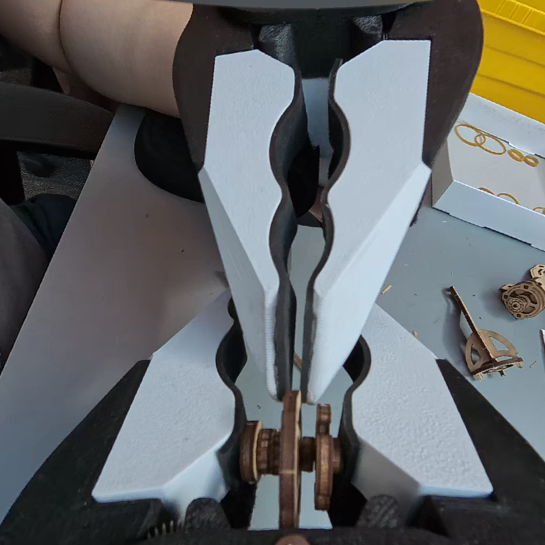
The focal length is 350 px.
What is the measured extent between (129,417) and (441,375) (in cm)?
7.5

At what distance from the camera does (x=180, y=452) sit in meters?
0.067

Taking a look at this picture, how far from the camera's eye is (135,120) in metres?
0.314

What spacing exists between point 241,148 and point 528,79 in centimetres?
47.1

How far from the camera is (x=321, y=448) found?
0.241 ft

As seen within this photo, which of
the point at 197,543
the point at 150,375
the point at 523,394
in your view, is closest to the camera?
the point at 197,543

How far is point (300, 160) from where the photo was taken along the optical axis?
0.433ft

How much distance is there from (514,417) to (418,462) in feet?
0.724

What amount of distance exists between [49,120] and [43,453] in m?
0.392

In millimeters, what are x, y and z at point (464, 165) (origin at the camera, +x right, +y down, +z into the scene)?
(216, -116, 391)

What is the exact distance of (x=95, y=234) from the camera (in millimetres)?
240

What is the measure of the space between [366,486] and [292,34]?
0.128m

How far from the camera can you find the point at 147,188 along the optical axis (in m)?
0.274

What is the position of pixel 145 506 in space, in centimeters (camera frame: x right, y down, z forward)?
(-2.2, 4.1, 5.8)

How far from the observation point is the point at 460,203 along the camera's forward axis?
0.323 m

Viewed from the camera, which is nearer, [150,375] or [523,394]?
[150,375]

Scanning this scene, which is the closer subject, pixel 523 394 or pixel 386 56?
pixel 386 56

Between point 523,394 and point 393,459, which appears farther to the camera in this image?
point 523,394

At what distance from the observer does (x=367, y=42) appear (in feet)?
0.359

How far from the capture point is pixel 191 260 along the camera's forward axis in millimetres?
243

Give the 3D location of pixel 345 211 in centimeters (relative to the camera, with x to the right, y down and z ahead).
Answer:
(1.8, -1.4, 8.5)

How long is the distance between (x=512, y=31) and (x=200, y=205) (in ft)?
1.221

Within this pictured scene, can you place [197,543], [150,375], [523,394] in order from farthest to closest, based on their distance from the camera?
[523,394], [150,375], [197,543]
